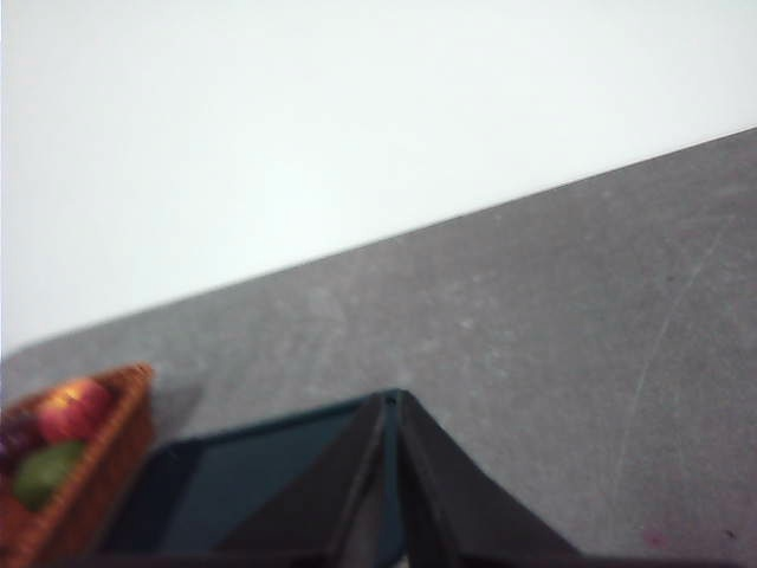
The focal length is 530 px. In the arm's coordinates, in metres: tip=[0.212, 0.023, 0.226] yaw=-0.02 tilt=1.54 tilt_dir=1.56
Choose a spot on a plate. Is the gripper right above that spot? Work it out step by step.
Plate: pixel (238, 479)
Going straight down, the gripper lands: below the image
Error right in the image ≈ -0.209 m
Error up in the image ≈ 0.241 m
Image right, in the arm's axes = (cos(yaw), sin(yaw)) = (cos(-0.02), sin(-0.02)) = (1.000, -0.020)
Image up, in the arm's axes = (-sin(yaw), cos(yaw)) = (0.020, 1.000)
Move = error right * image right + error up * image up = -0.209 * (1.000, -0.020) + 0.241 * (0.020, 1.000) = (-0.204, 0.245) m
New position = tip + move = (0.212, 0.023) + (-0.204, 0.245) = (0.008, 0.268) m
Distance to move = sqrt((-0.204)^2 + 0.245^2) = 0.319 m
Lined up (within 0.02 m)? 0.319 >= 0.02, so no
